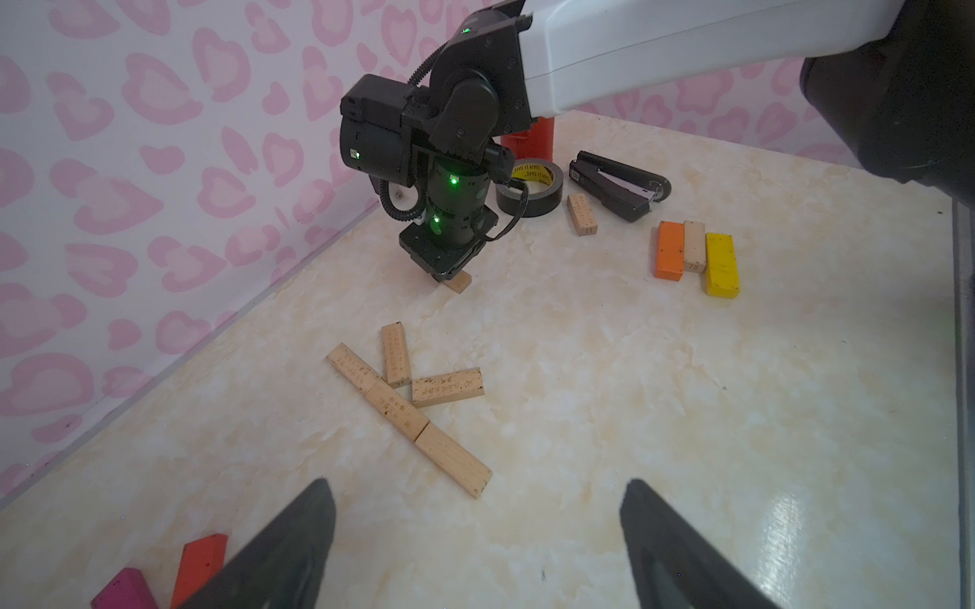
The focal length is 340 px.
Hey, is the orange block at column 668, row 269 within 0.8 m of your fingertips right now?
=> Yes.
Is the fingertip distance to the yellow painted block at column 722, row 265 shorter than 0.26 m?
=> No.
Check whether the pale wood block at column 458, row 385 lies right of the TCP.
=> No.
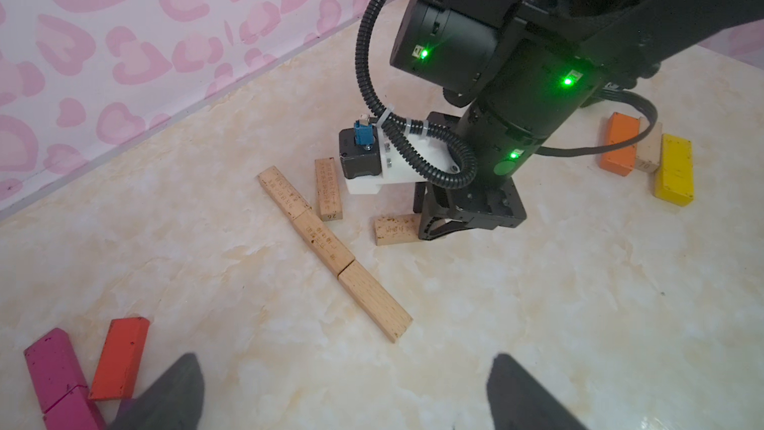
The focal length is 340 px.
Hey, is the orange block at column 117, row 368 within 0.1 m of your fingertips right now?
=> No.
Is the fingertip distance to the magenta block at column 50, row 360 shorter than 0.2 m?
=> No.
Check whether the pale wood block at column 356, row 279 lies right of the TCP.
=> Yes.
